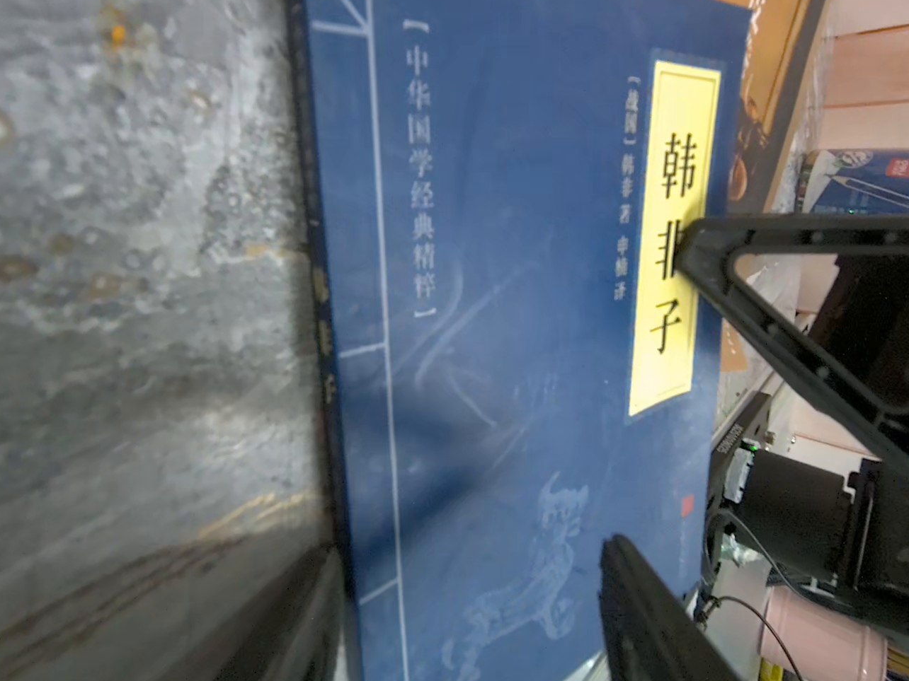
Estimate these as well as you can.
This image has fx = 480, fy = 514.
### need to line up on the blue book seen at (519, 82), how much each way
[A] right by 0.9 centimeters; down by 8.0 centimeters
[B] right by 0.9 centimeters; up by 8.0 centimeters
[B]

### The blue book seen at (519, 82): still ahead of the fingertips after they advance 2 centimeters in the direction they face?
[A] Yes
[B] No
[A]

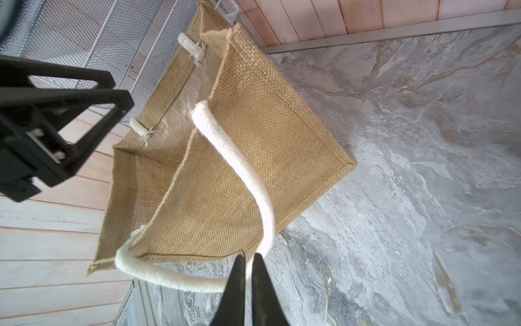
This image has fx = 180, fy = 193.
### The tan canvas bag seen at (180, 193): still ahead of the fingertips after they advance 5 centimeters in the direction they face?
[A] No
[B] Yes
[B]

